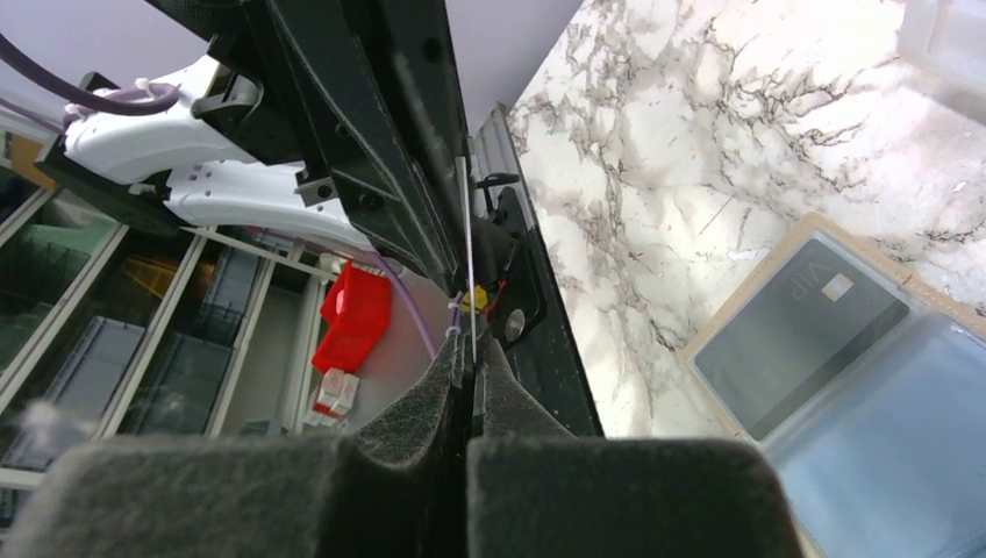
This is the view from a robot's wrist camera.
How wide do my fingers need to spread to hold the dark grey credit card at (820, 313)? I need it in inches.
I'd say 2.2 inches.
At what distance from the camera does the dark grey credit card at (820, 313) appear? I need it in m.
Approximately 0.229 meters.
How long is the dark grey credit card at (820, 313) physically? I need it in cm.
8.5 centimeters end to end.
